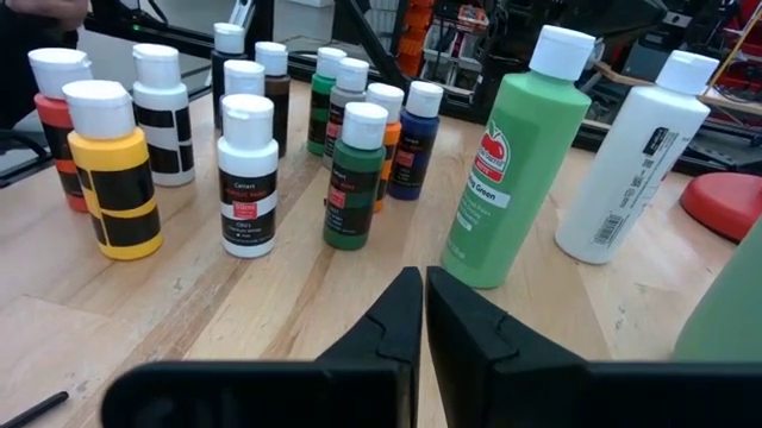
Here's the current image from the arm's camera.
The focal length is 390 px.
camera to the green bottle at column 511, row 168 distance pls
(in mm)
218 mm
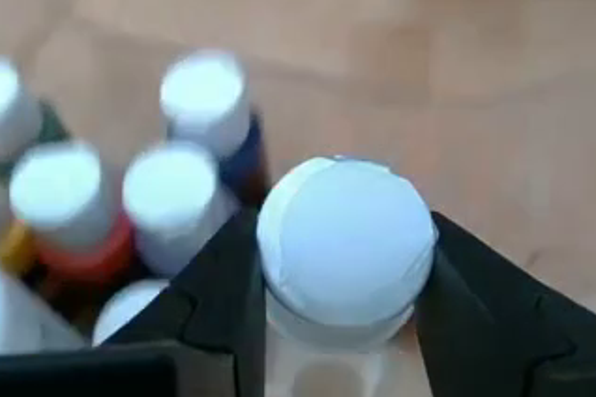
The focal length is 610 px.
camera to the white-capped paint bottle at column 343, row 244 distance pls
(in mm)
88 mm
